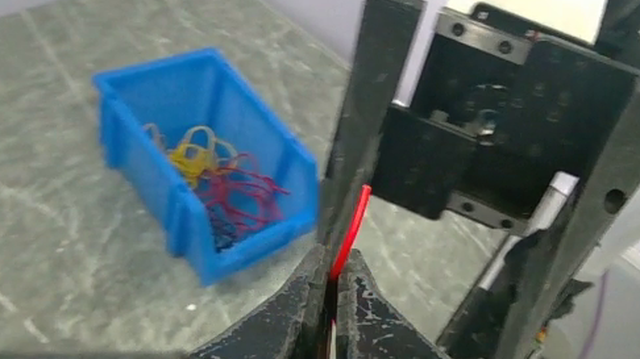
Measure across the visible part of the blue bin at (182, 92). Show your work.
Real size ~ 17.1 cm
Edges: (140, 196), (267, 107)
Size in the image = sqrt((267 - 140)**2 + (196 - 107)**2) = 155 px
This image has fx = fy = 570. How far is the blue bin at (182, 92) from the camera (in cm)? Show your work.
Distance from the camera = focal length * real size / size in the image = 570 * 17.1 / 155 = 62.9 cm
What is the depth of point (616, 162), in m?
0.207
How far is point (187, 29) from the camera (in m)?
0.865
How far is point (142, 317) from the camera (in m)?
0.562
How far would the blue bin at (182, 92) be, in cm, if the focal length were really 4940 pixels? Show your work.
Distance from the camera = focal length * real size / size in the image = 4940 * 17.1 / 155 = 545.0 cm
